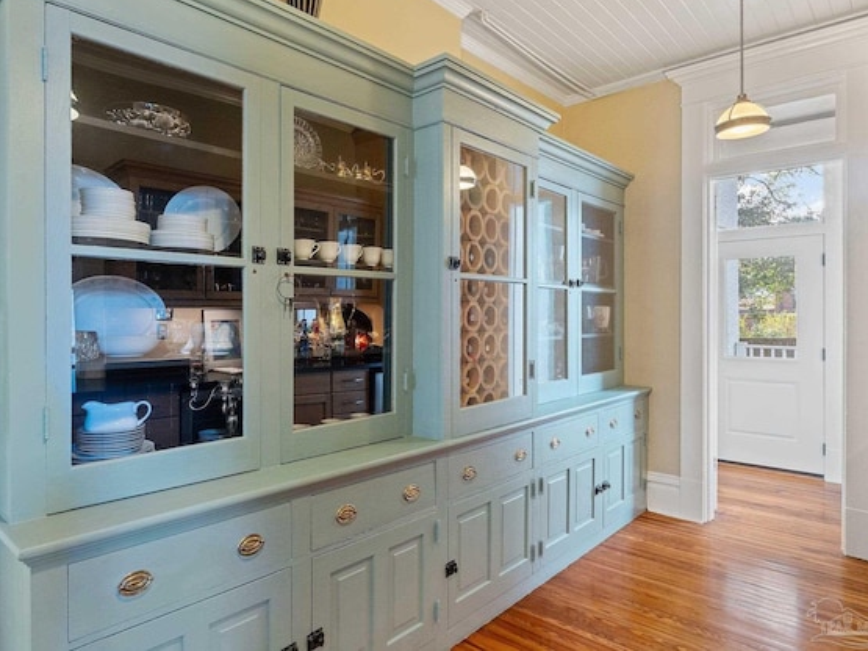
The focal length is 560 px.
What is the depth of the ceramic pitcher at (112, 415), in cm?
149.8
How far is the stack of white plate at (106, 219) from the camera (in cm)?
148.8
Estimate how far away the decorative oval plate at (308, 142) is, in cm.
193.5
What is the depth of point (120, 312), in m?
1.539
